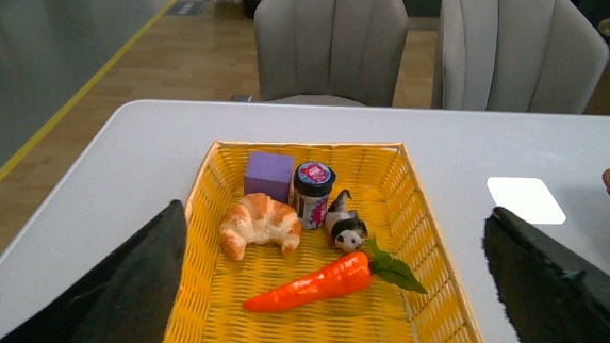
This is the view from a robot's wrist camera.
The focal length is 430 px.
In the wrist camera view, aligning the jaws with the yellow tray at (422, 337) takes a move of 12.0 centimetres right and 31.9 centimetres down.
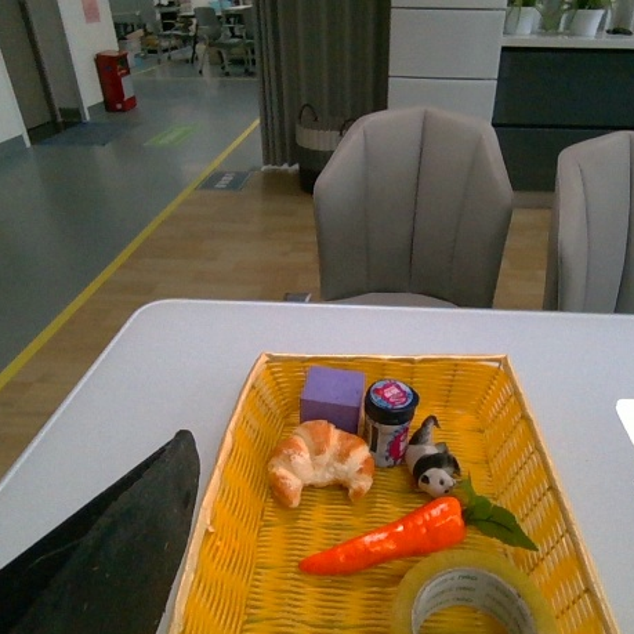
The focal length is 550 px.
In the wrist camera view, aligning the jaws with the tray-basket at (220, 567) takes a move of 11.3 centimetres left and 27.6 centimetres down.
